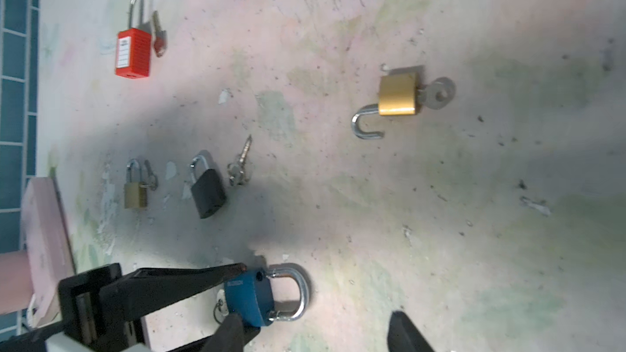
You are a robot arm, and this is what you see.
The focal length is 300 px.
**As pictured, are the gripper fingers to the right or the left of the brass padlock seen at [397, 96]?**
left

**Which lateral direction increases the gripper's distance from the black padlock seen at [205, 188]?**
right

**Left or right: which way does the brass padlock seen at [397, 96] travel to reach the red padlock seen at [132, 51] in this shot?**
left

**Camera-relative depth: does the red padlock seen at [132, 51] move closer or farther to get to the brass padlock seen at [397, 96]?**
closer

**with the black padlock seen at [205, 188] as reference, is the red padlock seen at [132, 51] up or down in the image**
up

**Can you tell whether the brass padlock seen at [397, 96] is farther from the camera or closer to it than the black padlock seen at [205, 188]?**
closer

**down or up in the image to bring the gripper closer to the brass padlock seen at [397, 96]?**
up

